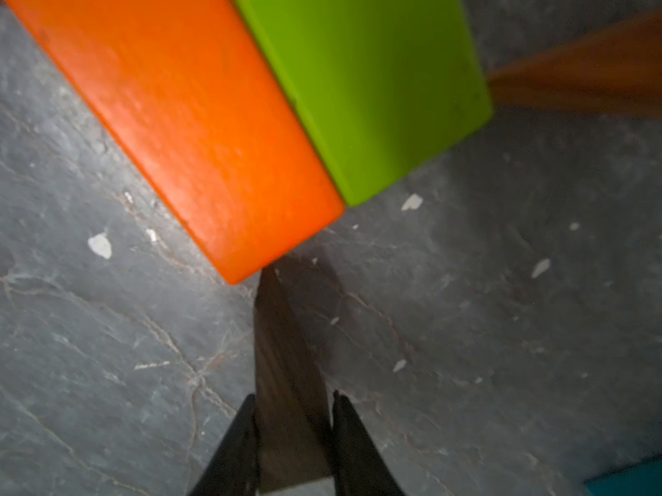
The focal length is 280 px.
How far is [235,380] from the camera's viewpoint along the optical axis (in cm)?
10.4

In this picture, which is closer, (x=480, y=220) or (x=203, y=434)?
(x=480, y=220)

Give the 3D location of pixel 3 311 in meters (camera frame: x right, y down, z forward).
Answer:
(-0.113, 0.021, 0.083)

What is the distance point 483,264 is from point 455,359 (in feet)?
0.122

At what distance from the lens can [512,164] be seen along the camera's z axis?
8.6cm

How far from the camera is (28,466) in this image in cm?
11.0

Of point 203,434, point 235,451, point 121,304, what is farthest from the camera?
point 203,434

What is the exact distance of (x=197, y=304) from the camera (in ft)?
0.298

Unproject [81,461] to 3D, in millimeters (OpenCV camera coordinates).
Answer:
(-112, 90, 112)

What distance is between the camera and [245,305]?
0.093m

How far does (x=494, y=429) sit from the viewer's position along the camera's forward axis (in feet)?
0.420

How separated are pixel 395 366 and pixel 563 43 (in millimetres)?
102

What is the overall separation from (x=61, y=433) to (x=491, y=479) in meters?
0.195

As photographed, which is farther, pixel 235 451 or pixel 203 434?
pixel 203 434

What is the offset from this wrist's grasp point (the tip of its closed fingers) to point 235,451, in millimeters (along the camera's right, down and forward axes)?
(-13, -4, -29)

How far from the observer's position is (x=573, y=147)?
0.087 meters

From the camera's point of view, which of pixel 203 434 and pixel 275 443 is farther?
pixel 203 434

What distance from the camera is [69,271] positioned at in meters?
0.081

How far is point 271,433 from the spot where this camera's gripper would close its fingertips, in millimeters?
20

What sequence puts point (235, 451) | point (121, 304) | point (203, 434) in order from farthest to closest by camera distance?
point (203, 434) → point (121, 304) → point (235, 451)

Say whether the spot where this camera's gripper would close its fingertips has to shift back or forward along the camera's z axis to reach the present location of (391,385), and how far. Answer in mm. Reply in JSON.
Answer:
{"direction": "forward", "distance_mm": 18}

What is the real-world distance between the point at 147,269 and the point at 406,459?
0.133 meters

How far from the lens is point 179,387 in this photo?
103 millimetres

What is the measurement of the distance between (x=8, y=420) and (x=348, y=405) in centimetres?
14.0

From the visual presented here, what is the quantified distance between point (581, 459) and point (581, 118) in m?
0.143

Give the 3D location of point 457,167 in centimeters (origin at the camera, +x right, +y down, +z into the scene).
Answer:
(3.6, -2.2, 8.4)

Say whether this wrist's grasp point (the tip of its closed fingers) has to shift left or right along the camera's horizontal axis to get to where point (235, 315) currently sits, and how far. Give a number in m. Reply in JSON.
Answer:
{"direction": "left", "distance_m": 0.024}
